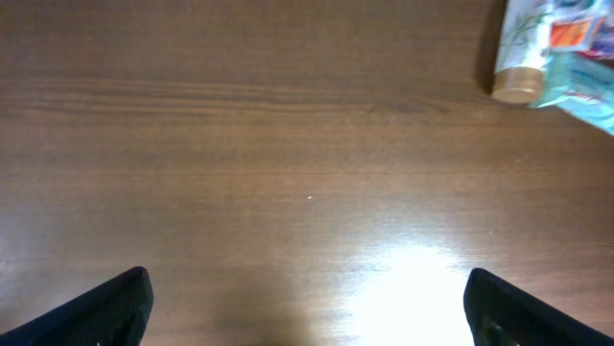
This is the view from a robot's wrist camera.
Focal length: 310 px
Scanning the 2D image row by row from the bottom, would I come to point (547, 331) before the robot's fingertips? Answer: yes
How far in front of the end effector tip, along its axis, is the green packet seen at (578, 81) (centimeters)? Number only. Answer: 30.2
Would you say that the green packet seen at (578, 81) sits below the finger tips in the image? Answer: no
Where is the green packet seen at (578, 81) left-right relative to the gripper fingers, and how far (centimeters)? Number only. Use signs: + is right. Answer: 31.9
